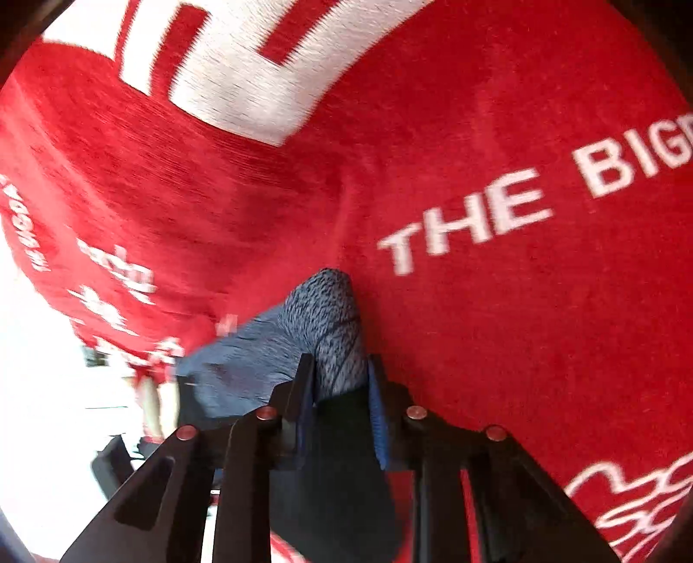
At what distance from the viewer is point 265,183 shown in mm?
152

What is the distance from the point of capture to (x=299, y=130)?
0.118 metres

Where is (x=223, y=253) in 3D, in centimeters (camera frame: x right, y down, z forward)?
(-10.5, -3.8, 22.2)

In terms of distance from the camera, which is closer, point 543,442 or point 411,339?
point 543,442

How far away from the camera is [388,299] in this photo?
0.477 ft

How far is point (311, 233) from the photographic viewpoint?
0.197m

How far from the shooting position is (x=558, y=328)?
0.254 ft

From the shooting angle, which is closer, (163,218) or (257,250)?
(163,218)

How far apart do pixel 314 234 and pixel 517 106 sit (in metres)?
0.161

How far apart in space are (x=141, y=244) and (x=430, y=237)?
0.772 ft

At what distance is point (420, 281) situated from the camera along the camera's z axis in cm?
13.0

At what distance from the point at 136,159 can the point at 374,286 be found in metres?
0.168

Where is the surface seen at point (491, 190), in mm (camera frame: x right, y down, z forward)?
(70, -49, 103)

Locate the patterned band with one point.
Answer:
(320, 312)

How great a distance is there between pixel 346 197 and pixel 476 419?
14.9 centimetres

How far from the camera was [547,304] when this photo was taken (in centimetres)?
8.2

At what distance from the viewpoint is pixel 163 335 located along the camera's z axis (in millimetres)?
529

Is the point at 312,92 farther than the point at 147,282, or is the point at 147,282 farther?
the point at 147,282
